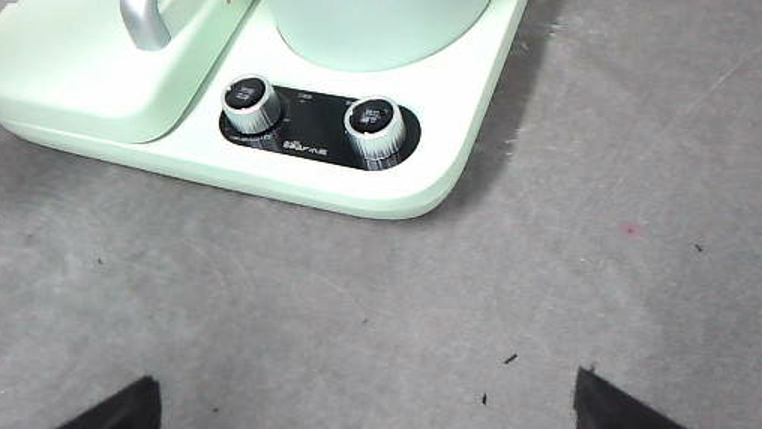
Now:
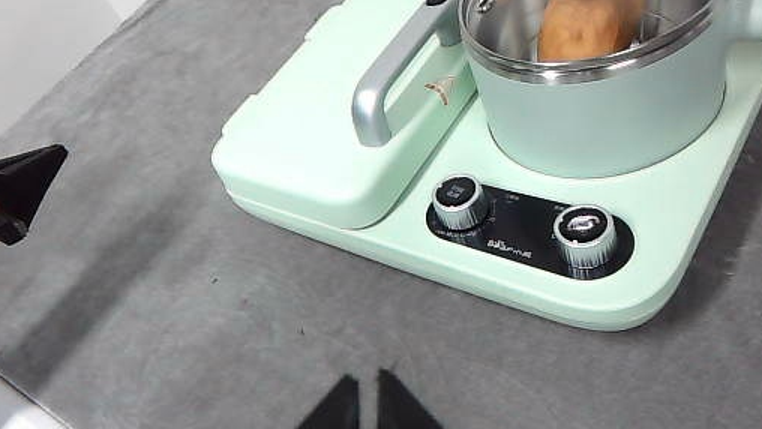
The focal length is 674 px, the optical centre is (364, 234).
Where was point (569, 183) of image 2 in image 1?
[356, 77]
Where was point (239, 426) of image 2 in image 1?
[38, 368]
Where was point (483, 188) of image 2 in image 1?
[274, 88]
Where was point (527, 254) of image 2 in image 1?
[322, 151]
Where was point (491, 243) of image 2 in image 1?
[287, 144]
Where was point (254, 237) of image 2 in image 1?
[35, 166]
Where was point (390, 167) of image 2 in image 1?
[173, 72]
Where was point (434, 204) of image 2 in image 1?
[225, 109]
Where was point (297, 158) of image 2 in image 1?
[68, 69]
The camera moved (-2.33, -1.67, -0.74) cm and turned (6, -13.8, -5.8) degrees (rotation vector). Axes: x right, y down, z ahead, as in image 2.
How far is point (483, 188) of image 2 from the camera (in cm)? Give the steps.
In image 1: (274, 88)
Lens distortion: small
With the camera's turn undone = (274, 88) rotated by (-6, 13.8, 5.8) degrees = (449, 161)
Disparity in x = 449 − 483 = -34 px
Pixels from centre = 449 − 364 = 85 px
Depth = (focal length × move right − pixels from centre × move ahead) / disparity = (674 × (-2.33) − 85 × (-0.74)) / (-34) = (-1570.42 − (-62.9)) / (-34) = -1507.52 / (-34) = 44.3 cm
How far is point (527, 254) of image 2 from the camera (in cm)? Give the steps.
In image 1: (322, 151)
Lens distortion: small
With the camera's turn undone = (322, 151) rotated by (-6, 13.8, 5.8) degrees = (490, 226)
Disparity in x = 490 − 527 = -37 px
Pixels from centre = 490 − 364 = 126 px
Depth = (focal length × move right − pixels from centre × move ahead) / disparity = (674 × (-2.33) − 126 × (-0.74)) / (-37) = (-1570.42 − (-93.24)) / (-37) = -1477.18 / (-37) = 39.9 cm
